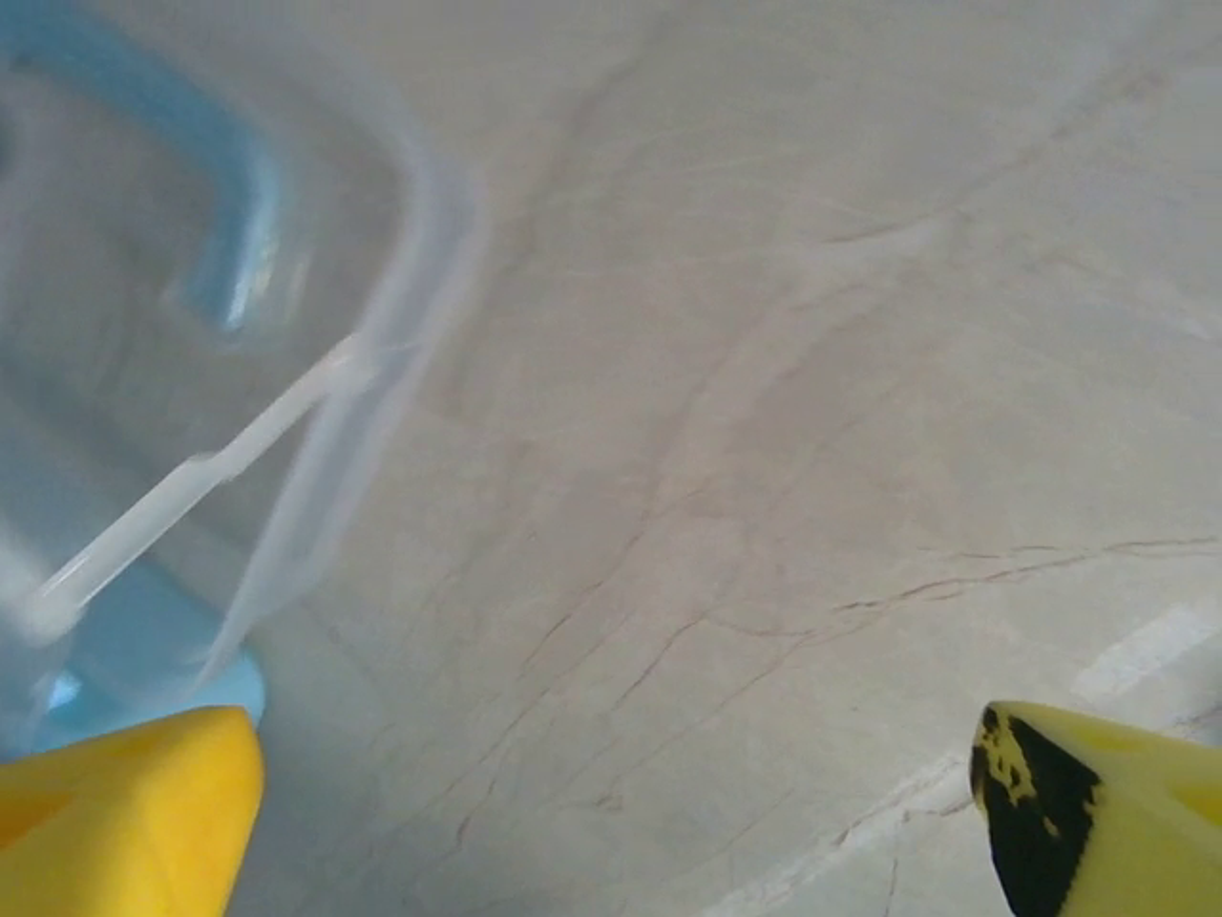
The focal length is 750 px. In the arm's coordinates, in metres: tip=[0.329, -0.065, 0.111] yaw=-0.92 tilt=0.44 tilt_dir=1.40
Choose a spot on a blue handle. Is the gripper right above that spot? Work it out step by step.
Blue handle: pixel (58, 37)
Going straight down, the gripper lands at: (734, 546)
Error right in the picture ≈ -0.205 m
Error up in the picture ≈ 0.146 m
Picture right, in the arm's axes = (cos(yaw), sin(yaw)) = (cos(-0.92), sin(-0.92)) = (0.606, -0.796)
Picture up, in the arm's axes = (-sin(yaw), cos(yaw)) = (0.796, 0.606)
Move = error right * picture right + error up * picture up = -0.205 * (0.606, -0.796) + 0.146 * (0.796, 0.606) = (-0.008, 0.252) m
Goal = tip + move = (0.329, -0.065) + (-0.008, 0.252) = (0.321, 0.187) m
Distance to move = sqrt((-0.008)^2 + 0.252^2) = 0.252 m
Lined up (within 0.02 m)? 0.252 >= 0.02, so no
